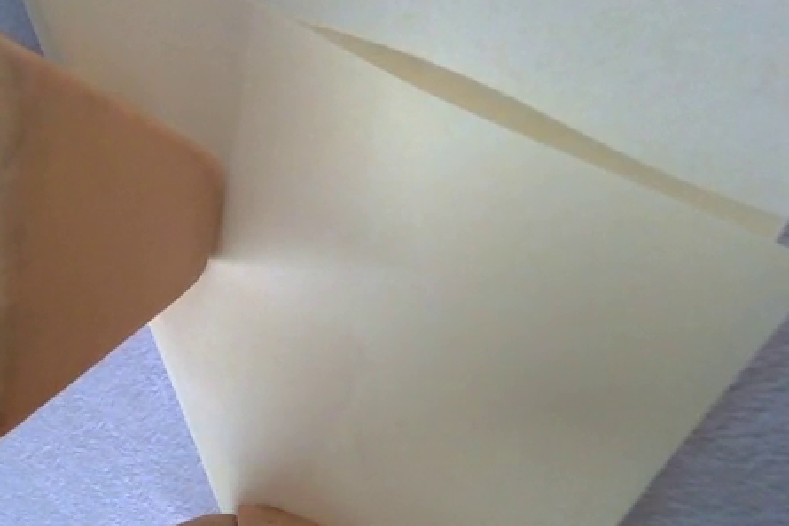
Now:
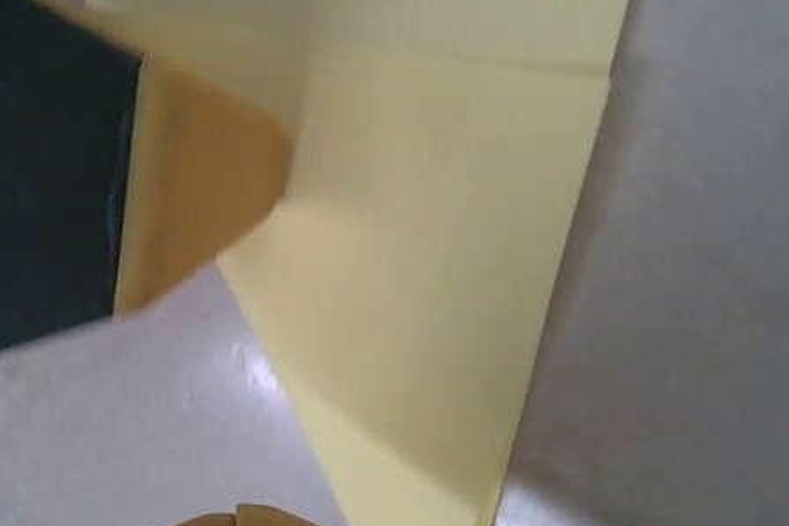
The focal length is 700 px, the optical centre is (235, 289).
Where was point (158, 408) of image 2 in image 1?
[53, 422]
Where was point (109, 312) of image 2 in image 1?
moved
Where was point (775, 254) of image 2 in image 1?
out of view
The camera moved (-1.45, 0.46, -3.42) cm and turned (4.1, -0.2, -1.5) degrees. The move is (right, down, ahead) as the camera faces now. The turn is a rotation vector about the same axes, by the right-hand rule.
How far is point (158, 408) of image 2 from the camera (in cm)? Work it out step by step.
In image 1: (53, 422)
Lens distortion: small
Without the rotation = (53, 422) rotated by (-4.1, 0.2, 1.5) degrees = (49, 470)
Parallax in x = 49 - 158 = -109 px
Pixels from centre = 49 - 235 = -186 px
Depth = (focal length * move right - pixels from centre * move ahead) / parallax = (700 * (-1.45) - (-186) * (-3.42)) / (-109) = (-1015 - 636.12) / (-109) = -1651.12 / (-109) = 15.1 cm
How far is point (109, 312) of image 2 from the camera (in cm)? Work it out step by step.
In image 1: it moved, so can't triangulate
Estimated depth ≈ 9.8 cm
